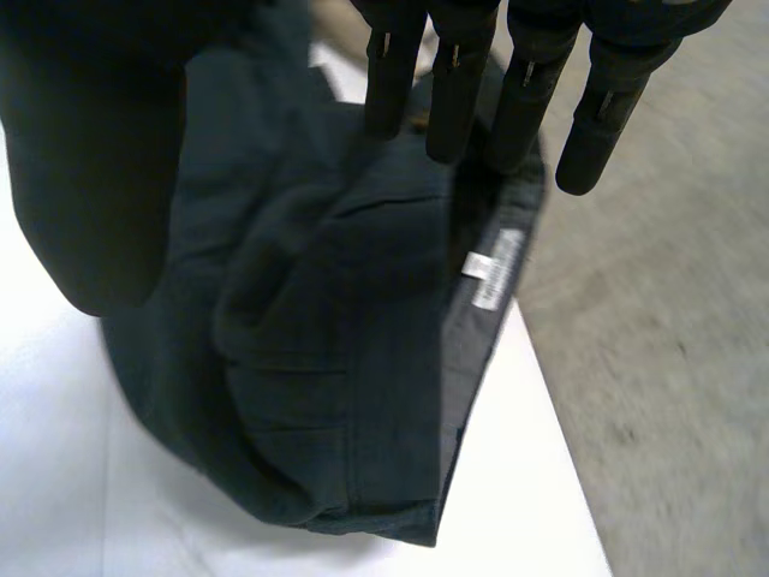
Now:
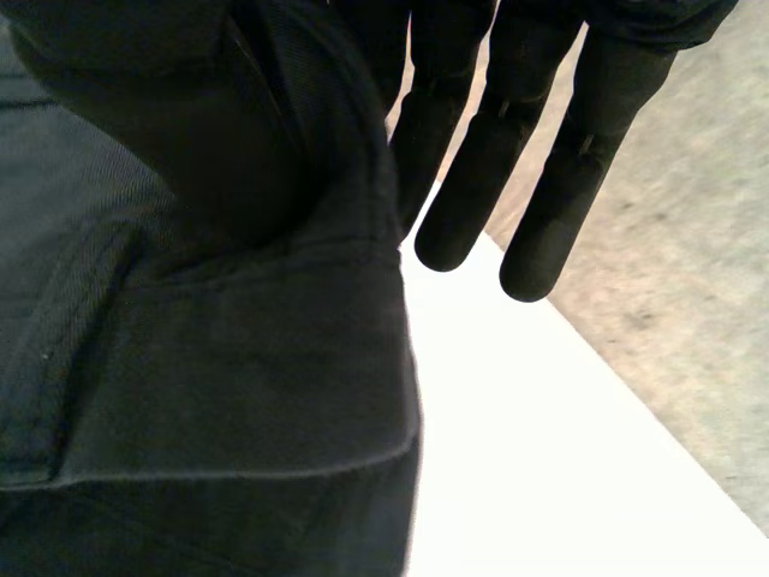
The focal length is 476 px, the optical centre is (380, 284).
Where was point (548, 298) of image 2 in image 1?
[546, 378]
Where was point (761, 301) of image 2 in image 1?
[746, 467]
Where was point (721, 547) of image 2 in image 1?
out of view
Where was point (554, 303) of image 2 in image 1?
[550, 385]
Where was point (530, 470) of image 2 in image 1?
[448, 521]
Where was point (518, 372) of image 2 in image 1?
[482, 430]
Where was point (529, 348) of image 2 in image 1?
[504, 414]
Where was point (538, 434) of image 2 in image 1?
[473, 494]
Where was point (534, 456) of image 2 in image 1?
[458, 510]
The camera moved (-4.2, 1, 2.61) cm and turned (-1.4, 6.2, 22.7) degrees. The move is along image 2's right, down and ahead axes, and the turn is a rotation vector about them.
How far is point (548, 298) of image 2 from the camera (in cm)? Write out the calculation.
Same point in image 1: (546, 378)
Lens distortion: small
Corrected for the turn = (546, 378) rotated by (1.4, -6.2, -22.7) degrees = (511, 305)
Parallax in x = 511 - 548 = -37 px
Pixels from centre = 511 - 380 = 131 px
Depth = (focal length * move right - pixels from centre * move ahead) / parallax = (476 * (-4.2) - 131 * 2.61) / (-37) = (-1999.2 - 341.91) / (-37) = -2341.11 / (-37) = 63.3 cm
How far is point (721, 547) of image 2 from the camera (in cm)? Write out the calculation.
Same point in image 1: out of view, so can't triangulate
Depth ≈ 49.3 cm
